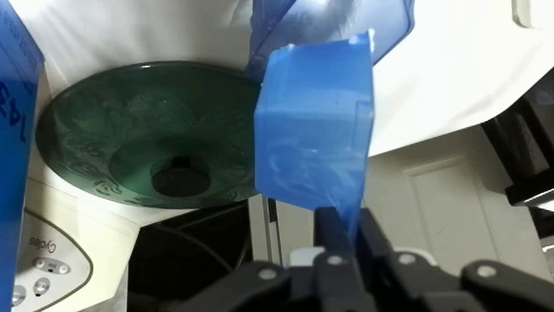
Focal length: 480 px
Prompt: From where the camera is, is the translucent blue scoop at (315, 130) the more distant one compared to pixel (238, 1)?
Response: No

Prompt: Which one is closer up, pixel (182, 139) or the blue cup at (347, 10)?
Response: blue cup at (347, 10)

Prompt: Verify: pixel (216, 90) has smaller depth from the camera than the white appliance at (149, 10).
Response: No

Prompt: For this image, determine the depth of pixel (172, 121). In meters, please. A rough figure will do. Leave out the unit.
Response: 0.37

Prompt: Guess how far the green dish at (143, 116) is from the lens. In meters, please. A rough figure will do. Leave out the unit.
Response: 0.37

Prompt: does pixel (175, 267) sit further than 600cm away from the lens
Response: No

